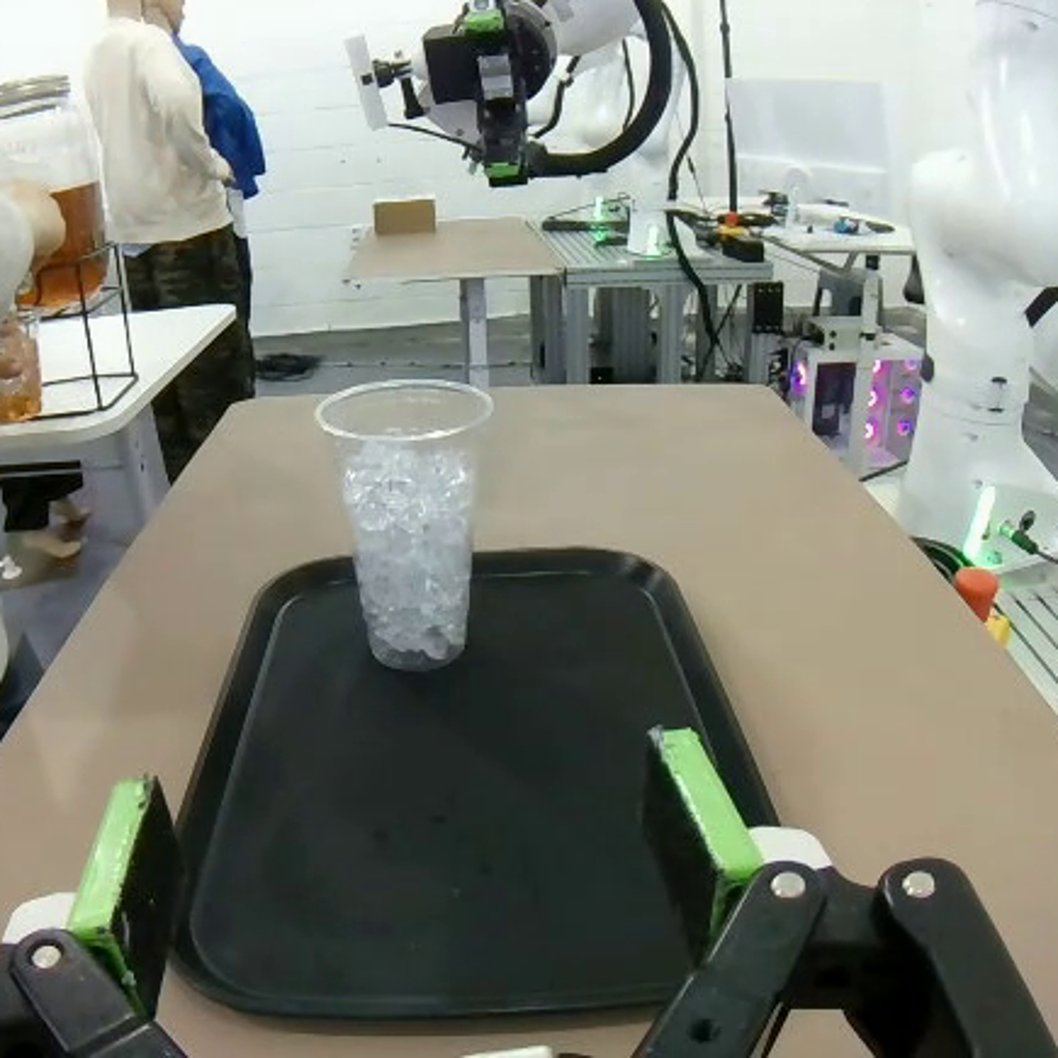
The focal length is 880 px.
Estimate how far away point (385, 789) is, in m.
0.41
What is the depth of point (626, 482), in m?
0.70
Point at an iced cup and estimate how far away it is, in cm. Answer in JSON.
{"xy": [404, 436], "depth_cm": 42.0}
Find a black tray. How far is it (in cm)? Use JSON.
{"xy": [417, 845], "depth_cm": 37.6}
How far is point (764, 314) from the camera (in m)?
2.46
